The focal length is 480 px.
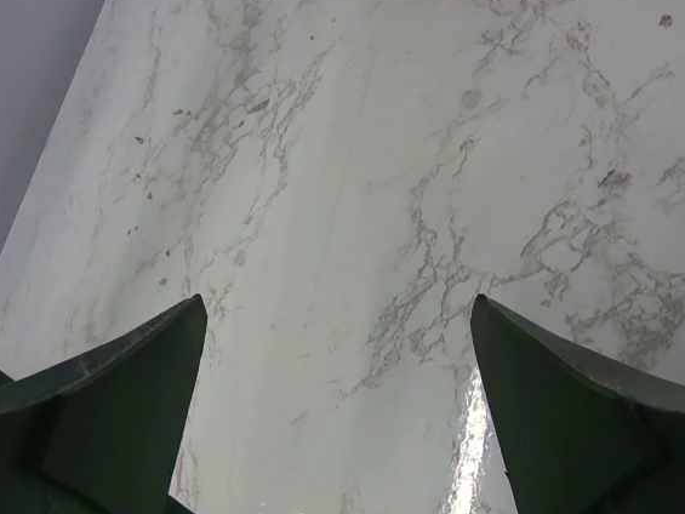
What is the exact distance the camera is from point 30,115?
70.8 centimetres

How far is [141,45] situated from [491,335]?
24.22 inches

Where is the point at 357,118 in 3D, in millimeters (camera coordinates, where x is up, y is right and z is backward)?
(95, 10, -323)

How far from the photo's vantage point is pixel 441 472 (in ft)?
0.726

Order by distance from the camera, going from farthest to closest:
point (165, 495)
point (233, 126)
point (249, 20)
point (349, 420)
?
point (249, 20) > point (233, 126) > point (349, 420) > point (165, 495)

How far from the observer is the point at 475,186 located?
0.254 meters

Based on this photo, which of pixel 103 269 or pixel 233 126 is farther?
pixel 103 269

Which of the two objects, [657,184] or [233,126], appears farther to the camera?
[233,126]

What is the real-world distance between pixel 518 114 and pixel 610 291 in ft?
0.349

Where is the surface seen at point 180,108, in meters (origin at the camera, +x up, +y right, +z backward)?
(0.151, -0.165, -0.477)

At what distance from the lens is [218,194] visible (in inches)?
15.40

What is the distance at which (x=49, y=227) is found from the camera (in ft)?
1.925

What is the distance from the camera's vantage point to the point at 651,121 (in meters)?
0.211

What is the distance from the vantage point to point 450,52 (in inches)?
11.47

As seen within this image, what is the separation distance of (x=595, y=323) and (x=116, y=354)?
186mm

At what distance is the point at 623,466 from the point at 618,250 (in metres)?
0.158

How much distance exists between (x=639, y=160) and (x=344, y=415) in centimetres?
19.2

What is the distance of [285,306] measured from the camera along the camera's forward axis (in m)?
0.310

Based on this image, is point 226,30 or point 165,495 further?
point 226,30

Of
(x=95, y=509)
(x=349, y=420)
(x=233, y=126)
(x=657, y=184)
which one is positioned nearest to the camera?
(x=95, y=509)

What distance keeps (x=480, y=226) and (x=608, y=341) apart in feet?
0.265

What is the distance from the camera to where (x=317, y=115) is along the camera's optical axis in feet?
1.140

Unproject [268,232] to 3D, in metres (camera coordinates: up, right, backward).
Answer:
(0.018, -0.053, -0.341)
